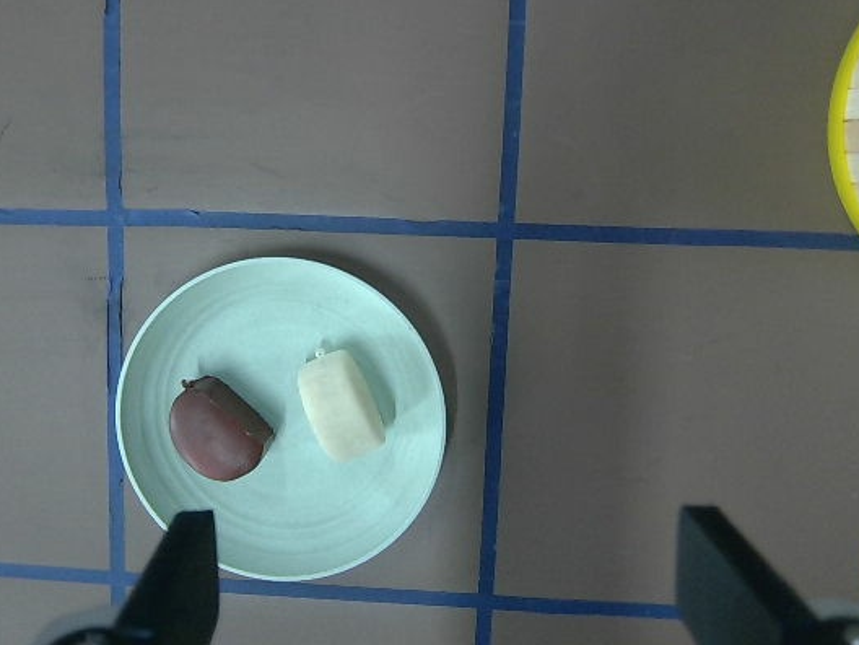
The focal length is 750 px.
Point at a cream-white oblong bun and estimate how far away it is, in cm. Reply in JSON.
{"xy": [337, 399], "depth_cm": 43.5}
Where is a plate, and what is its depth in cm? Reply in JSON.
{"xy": [308, 515], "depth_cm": 48.3}
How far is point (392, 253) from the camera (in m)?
0.465
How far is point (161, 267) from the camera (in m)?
0.475
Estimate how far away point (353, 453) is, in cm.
44.2
